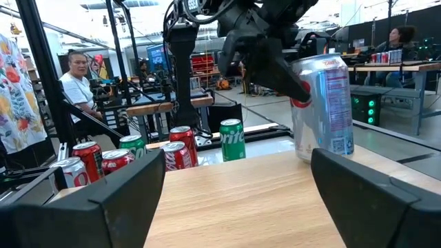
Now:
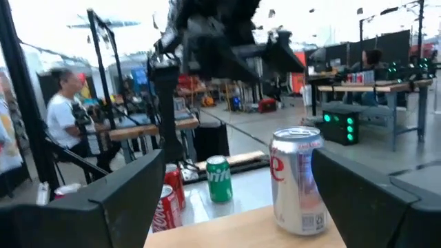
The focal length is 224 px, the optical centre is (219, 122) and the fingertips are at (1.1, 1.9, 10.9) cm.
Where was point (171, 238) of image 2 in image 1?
[182, 177]
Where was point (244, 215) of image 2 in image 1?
[257, 158]
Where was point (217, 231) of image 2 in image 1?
[229, 170]
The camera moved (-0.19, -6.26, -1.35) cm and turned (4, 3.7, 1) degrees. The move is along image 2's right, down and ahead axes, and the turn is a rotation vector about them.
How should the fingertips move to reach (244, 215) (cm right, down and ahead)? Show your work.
In image 1: (257, 158)
Lens distortion: small
Corrected for the turn = (257, 158) rotated by (-4, -3.7, -1) degrees = (243, 173)
Disparity in y = 173 - 215 = -42 px
Pixels from centre = 173 - 122 = 51 px
Depth = (focal length · move down - pixels from centre · move ahead) / disparity = (224 · (-6.26) - 51 · (-1.35)) / (-42) = (-1402.24 - (-68.85)) / (-42) = -1333.39 / (-42) = 31.7 cm
Right of the camera = (x - centre x) · depth / focal length = (244 - 219) · 31.7 / 224 = 3.5 cm
Down from the camera = (y - centre y) · depth / focal length = (215 - 122) · 31.7 / 224 = 13.2 cm
From the fingertips = (right, down, depth) - fingertips = (3.5, 13.2, 31.7) - (1.1, 1.9, 10.9) = (2.4, 11.3, 20.8) cm
Between the fingers? no
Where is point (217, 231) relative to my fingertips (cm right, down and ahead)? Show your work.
In image 1: (229, 170)
Lens distortion: small
Corrected for the turn = (229, 170) rotated by (-4, -3.7, -1) degrees = (216, 187)
Disparity in y = 187 - 231 = -44 px
Pixels from centre = 187 - 122 = 65 px
Depth = (focal length · move down - pixels from centre · move ahead) / disparity = (224 · (-6.26) - 65 · (-1.35)) / (-44) = (-1402.24 - (-87.75)) / (-44) = -1314.49 / (-44) = 29.9 cm
Right of the camera = (x - centre x) · depth / focal length = (217 - 219) · 29.9 / 224 = -0.3 cm
Down from the camera = (y - centre y) · depth / focal length = (231 - 122) · 29.9 / 224 = 14.5 cm
From the fingertips = (right, down, depth) - fingertips = (-0.3, 14.5, 29.9) - (1.1, 1.9, 10.9) = (-1.4, 12.6, 19.0) cm
Between the fingers? no
